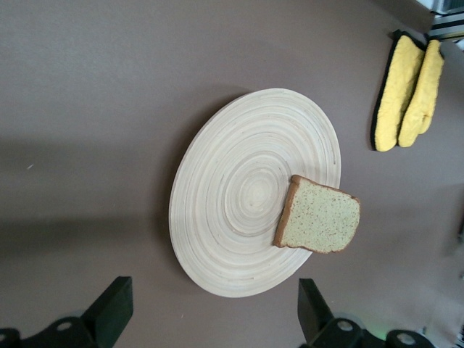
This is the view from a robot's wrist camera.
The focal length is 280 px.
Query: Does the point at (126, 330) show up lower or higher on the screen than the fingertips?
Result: Lower.
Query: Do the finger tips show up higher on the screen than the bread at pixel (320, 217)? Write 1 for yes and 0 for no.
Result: 0.
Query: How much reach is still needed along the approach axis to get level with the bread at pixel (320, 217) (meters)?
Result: Around 0.286 meters.
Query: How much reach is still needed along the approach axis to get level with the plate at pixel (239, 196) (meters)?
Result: Around 0.236 meters.
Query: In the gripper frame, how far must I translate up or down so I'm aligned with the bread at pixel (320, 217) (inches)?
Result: Down 1.1 inches.
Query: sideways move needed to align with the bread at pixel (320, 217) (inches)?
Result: Right 5.8 inches.
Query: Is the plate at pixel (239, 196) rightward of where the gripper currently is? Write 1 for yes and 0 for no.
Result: 1
